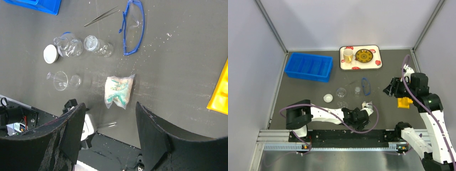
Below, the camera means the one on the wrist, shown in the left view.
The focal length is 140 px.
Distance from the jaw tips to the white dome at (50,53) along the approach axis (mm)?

328 mm

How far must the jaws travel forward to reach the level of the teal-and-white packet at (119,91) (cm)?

14.6 cm

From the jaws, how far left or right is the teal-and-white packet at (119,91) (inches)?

right 0.7 in

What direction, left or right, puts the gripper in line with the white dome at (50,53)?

left

